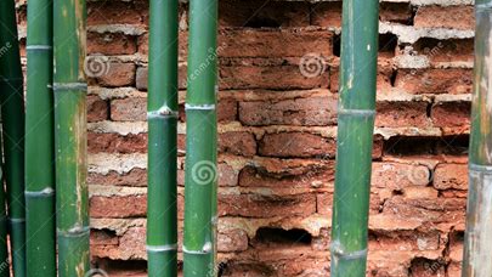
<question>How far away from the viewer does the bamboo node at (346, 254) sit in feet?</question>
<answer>5.1</answer>
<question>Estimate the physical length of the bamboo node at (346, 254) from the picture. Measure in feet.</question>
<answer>0.2</answer>
